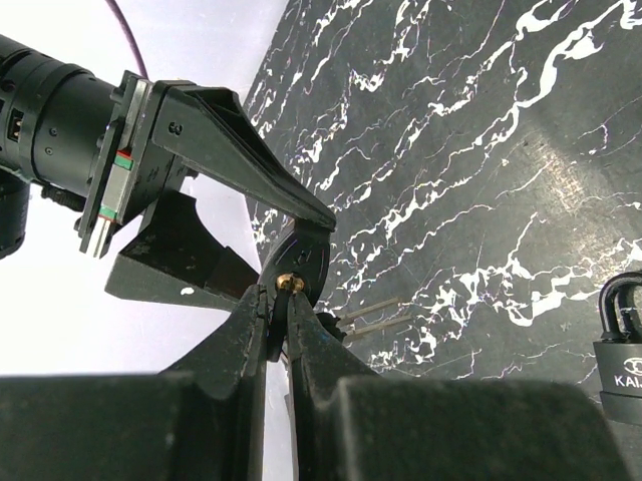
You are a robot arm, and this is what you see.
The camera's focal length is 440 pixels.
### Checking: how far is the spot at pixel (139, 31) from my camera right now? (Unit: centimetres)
65.9 centimetres

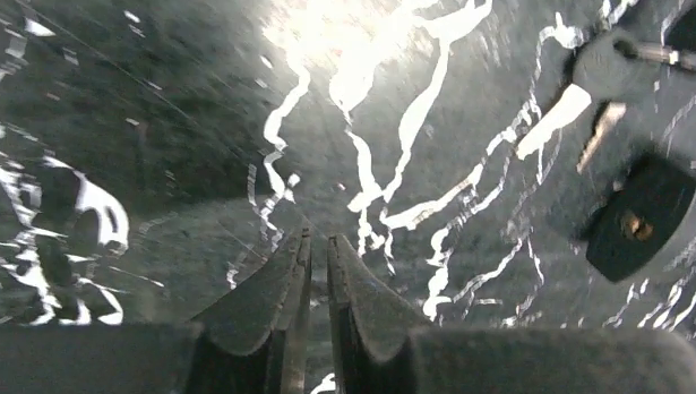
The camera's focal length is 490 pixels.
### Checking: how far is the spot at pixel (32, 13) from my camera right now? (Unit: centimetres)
11.2 centimetres

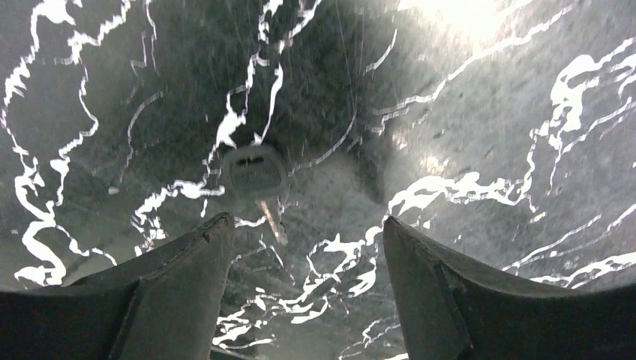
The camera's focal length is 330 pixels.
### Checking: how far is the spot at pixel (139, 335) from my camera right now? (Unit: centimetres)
7.1 centimetres

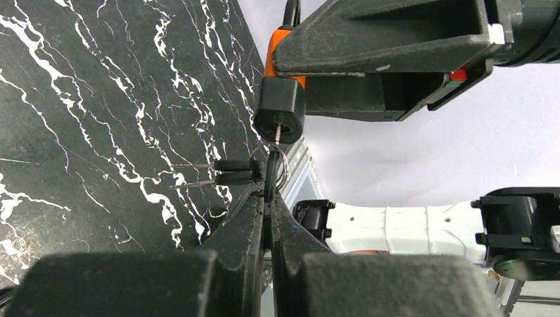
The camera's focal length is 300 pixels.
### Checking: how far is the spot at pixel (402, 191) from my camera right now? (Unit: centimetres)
72.6 centimetres

